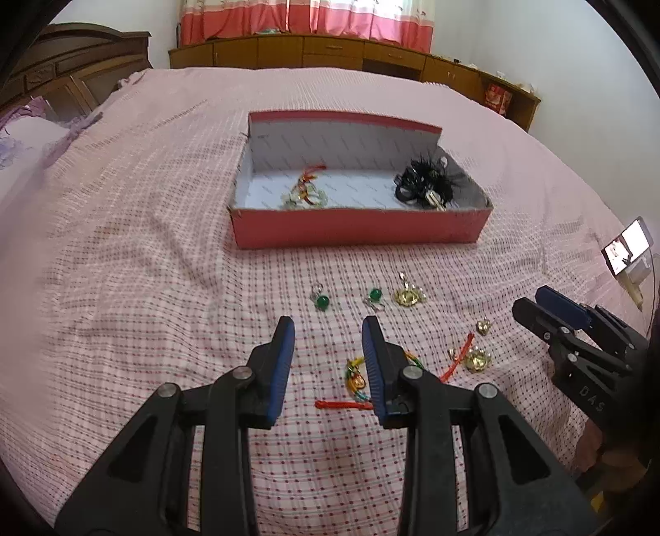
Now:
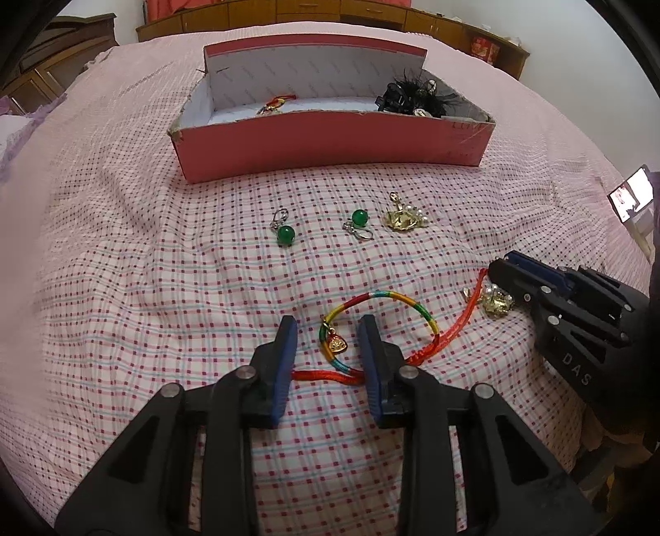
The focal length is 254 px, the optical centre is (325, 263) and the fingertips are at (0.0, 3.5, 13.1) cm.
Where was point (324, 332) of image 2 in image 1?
[349, 372]
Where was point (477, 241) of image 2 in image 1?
[464, 311]
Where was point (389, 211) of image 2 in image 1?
[398, 289]
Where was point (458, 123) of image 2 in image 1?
[460, 213]
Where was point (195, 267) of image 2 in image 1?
[251, 323]
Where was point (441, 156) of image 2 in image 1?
[444, 237]
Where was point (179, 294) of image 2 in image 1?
[241, 344]
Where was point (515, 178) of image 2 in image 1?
[507, 250]
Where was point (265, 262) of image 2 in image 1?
[306, 321]
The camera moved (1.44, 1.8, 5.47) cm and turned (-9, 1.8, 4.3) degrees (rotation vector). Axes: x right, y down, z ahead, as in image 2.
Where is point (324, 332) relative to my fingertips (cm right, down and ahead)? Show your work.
Same point in image 1: (349, 372)
Lens distortion: too large to triangulate
Depth by eye ≈ 10.7 cm
Right of the camera = (x − centre x) × depth ÷ focal length = (324 − 325) × 10.7 ÷ 254 = 0.0 cm
Down from the camera = (y − centre y) × depth ÷ focal length = (332 − 263) × 10.7 ÷ 254 = 2.9 cm
From the fingertips = (right, down, depth) − fingertips = (0.0, 2.9, 10.7) − (0.0, 3.5, 13.1) = (0.0, -0.6, -2.4) cm
Is that point where the fingertips would close? maybe
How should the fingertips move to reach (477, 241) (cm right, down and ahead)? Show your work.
Same point in image 1: (464, 311)
Lens distortion: noticeable, but triangulation still works here
Without the rotation = (464, 311) rotated by (9, -1.8, -4.3) degrees = (454, 260)
Disparity in x = 454 − 477 = -23 px
Pixels from centre = 454 − 325 = 129 px
Depth = (focal length × move right − pixels from centre × move ahead) ÷ disparity = (254 × 1.44 − 129 × 5.47) ÷ (-23) = (365.76 − 705.63) ÷ (-23) = -339.87 ÷ (-23) = 14.8 cm
Right of the camera ≈ 10.2 cm
Down from the camera ≈ -1.5 cm
From the fingertips = (right, down, depth) − fingertips = (10.2, -1.5, 14.8) − (0.0, 3.5, 13.1) = (10.2, -5.0, 1.7) cm
Is that point where the fingertips would close? no
